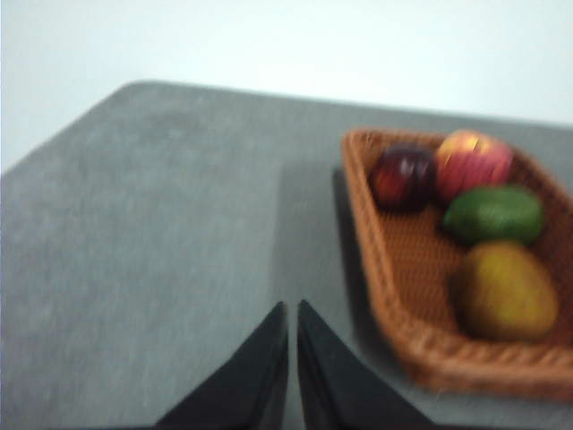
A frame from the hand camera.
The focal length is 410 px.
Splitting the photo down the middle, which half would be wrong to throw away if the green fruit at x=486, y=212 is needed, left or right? right
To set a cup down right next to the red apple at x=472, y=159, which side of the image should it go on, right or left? right
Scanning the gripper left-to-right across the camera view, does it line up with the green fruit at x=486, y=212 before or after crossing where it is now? after
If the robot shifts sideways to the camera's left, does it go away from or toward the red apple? away from
